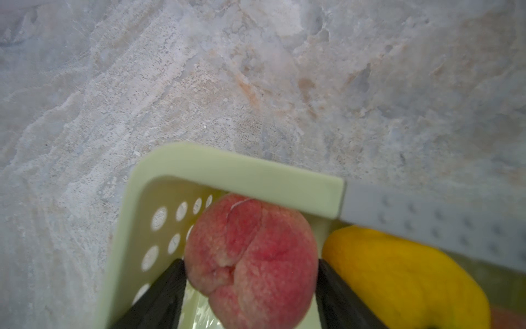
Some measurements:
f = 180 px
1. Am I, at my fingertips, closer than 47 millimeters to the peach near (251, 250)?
yes
